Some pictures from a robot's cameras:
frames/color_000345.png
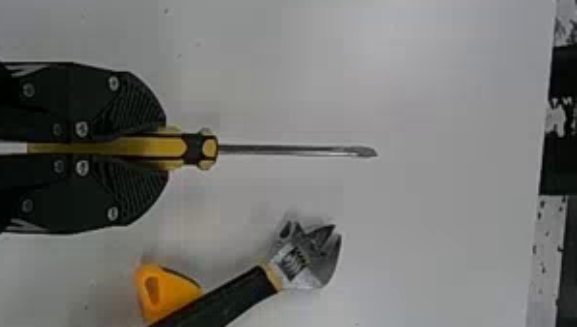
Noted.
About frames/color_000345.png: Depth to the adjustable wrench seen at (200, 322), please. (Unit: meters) 0.212 m.
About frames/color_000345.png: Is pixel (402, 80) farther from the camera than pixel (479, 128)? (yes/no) No.
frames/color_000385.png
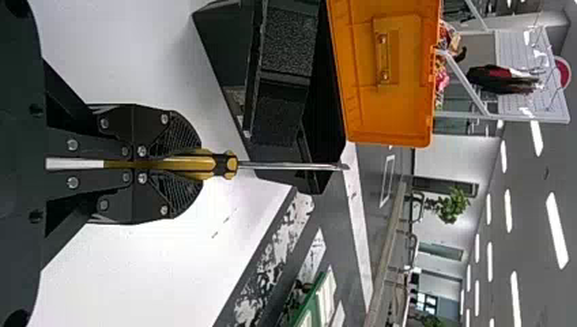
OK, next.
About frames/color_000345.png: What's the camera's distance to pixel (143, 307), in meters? 0.216 m.
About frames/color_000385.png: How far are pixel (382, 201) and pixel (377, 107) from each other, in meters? 6.045 m.
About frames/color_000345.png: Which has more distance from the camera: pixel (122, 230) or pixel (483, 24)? Pixel (483, 24).
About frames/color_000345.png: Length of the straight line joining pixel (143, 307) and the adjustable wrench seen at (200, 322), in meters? 0.030 m.
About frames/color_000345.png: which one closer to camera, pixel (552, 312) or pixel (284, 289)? Pixel (284, 289).
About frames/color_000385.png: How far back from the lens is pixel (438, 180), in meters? 10.577 m.
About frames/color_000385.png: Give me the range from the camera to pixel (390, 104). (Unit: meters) 0.624 m.
